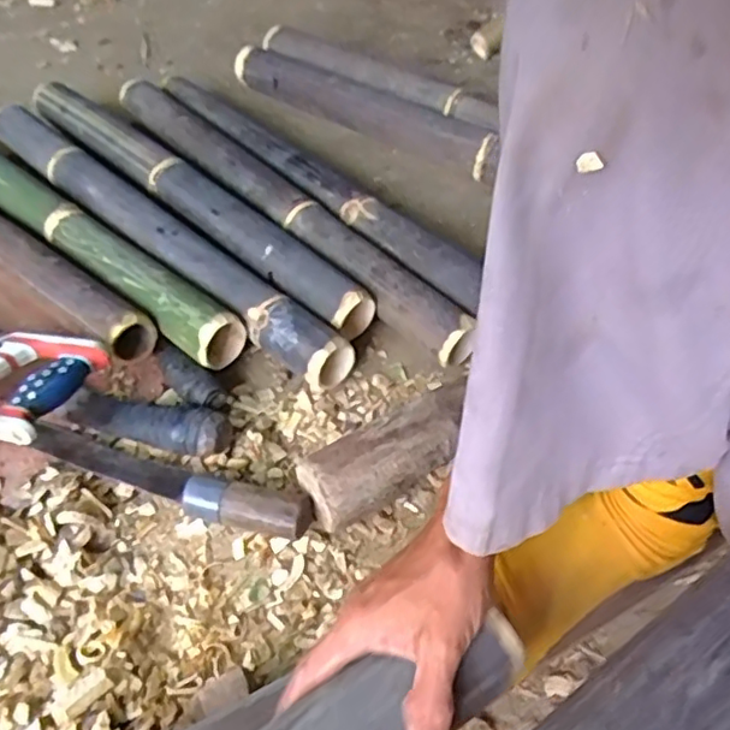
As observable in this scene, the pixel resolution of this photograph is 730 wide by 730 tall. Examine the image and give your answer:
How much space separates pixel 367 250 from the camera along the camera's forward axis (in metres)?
0.726

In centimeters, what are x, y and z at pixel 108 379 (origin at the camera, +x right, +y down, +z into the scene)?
(-26.1, 1.5, 69.4)

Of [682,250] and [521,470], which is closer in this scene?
[682,250]

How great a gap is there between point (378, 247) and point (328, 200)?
0.096m

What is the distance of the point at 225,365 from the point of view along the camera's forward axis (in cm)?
69.3

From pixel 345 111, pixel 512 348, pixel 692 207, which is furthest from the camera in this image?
pixel 345 111

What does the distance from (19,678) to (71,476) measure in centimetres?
16.9

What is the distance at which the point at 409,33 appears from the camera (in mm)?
1108

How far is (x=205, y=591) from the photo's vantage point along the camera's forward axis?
22.20 inches

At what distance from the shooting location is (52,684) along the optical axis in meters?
0.505

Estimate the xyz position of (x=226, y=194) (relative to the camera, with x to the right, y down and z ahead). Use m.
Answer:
(-0.161, -0.198, 0.796)

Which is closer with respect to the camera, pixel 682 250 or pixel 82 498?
pixel 682 250

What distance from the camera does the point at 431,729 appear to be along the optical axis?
0.330 meters

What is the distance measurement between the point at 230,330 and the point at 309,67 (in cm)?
47.7

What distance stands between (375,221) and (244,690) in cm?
49.3

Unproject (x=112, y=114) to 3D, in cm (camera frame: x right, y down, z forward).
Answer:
(-32.0, -31.7, 86.8)

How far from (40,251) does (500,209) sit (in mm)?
659

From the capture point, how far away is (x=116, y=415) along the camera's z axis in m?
0.653

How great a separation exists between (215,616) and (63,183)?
56.4 cm

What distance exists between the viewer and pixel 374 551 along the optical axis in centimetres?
58.7

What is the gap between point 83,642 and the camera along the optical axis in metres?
0.524

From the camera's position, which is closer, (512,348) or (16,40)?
(512,348)

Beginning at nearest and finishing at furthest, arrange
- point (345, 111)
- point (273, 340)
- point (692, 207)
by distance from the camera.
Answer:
point (692, 207) → point (273, 340) → point (345, 111)
